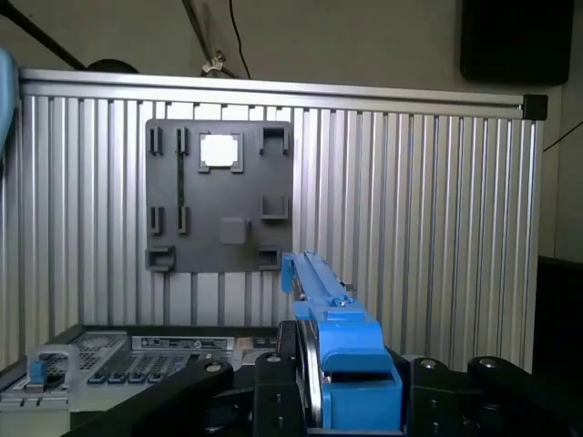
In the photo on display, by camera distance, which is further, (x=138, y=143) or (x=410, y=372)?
(x=138, y=143)

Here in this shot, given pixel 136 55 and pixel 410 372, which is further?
pixel 136 55

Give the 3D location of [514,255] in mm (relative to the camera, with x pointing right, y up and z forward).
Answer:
(353, -55, 565)

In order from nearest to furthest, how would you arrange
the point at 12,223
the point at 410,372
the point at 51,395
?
the point at 410,372, the point at 51,395, the point at 12,223

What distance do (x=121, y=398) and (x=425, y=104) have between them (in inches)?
21.68

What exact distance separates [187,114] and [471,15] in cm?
131.6

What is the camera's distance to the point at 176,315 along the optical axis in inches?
20.44

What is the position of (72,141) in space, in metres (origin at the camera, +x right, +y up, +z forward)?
(-0.311, 0.111, 0.498)

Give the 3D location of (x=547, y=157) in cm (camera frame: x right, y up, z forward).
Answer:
(102.2, 25.7, 142.3)

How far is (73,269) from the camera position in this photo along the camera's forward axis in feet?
1.66

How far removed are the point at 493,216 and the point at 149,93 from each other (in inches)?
21.71

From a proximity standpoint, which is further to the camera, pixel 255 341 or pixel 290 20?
pixel 290 20

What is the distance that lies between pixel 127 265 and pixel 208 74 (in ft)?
2.19

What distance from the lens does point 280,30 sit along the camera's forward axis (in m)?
1.33

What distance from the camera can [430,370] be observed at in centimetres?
9.7

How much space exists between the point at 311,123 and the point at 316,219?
14.3 centimetres

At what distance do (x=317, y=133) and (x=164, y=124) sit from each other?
0.718 feet

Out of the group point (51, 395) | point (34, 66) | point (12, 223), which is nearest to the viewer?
point (51, 395)

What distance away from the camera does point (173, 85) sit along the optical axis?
506 millimetres

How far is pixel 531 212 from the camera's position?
565 mm

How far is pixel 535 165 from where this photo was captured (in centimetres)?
56.3

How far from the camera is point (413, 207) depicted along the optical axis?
545mm

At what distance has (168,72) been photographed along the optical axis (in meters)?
1.29
